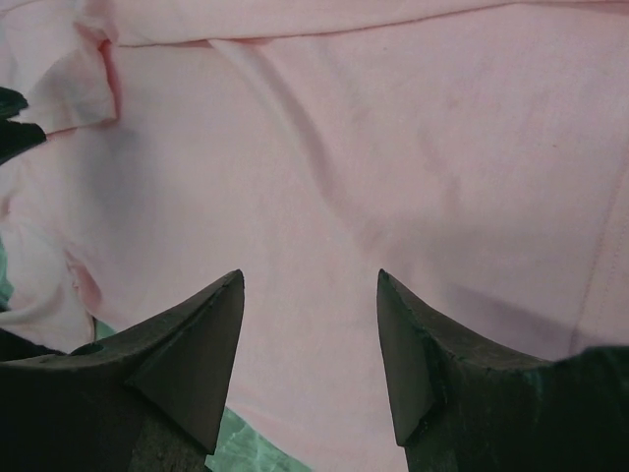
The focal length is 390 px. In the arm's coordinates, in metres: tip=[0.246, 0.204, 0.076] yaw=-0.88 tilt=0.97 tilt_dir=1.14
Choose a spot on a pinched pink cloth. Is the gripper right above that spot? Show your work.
Pinched pink cloth: pixel (313, 145)
Where the gripper would land: (381, 265)
Gap right in the picture ≈ -0.043 m
Gap up in the picture ≈ 0.066 m
Picture right, in the arm's axes = (cos(yaw), sin(yaw)) = (cos(-0.88), sin(-0.88)) = (0.637, -0.771)
Picture up, in the arm's axes = (-sin(yaw), cos(yaw)) = (0.771, 0.637)
Move = gap right × picture right + gap up × picture up = -0.043 × (0.637, -0.771) + 0.066 × (0.771, 0.637) = (0.023, 0.075) m
Goal = tip + move = (0.246, 0.204) + (0.023, 0.075) = (0.269, 0.279) m
Distance to move = √(0.023² + 0.075²) = 0.078 m
Lined up (within 0.02 m)? 0.078 ≥ 0.02, so no
